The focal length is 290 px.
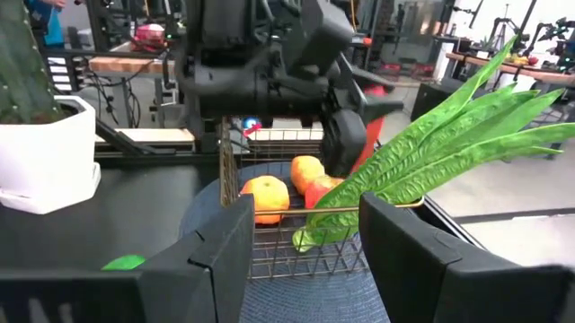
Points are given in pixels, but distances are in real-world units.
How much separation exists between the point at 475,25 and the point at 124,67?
396.1 cm

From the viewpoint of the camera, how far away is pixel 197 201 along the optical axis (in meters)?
0.469

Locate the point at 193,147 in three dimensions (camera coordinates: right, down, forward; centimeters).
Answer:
(-19.1, -2.3, 60.5)

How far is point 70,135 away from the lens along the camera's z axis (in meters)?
0.391

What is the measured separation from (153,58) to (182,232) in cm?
127.7

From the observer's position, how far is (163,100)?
7.992 feet

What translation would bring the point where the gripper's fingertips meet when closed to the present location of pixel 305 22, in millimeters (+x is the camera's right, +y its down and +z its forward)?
(5, -126, 121)

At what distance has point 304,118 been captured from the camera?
0.922ft

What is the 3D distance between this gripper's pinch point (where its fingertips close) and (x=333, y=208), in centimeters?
22.1

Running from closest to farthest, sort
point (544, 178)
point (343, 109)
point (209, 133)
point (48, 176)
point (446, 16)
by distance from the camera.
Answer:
point (343, 109) → point (48, 176) → point (209, 133) → point (544, 178) → point (446, 16)

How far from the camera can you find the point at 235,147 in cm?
60.1

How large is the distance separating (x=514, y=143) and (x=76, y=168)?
52.4 cm

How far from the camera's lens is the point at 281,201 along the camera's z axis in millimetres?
416

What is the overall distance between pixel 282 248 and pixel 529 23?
165.76 inches

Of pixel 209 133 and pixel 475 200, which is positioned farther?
pixel 475 200

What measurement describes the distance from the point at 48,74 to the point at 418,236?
1.645ft

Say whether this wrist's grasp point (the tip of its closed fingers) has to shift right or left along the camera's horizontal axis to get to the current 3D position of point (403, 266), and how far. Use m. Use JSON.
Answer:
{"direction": "right", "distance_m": 0.020}

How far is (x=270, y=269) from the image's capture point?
1.177 ft

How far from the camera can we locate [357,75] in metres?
0.267

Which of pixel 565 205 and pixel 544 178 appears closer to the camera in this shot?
pixel 565 205

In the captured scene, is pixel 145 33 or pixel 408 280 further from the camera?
pixel 145 33

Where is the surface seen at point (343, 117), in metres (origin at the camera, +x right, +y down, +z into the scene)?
(0.044, -0.031, 0.223)

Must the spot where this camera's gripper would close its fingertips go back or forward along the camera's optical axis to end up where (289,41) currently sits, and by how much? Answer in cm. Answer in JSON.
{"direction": "forward", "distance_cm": 13.7}

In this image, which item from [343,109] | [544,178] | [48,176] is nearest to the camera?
[343,109]

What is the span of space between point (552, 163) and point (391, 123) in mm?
1531

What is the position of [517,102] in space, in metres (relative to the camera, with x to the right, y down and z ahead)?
(0.187, -0.045, 0.231)

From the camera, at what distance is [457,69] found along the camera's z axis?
3.379 metres
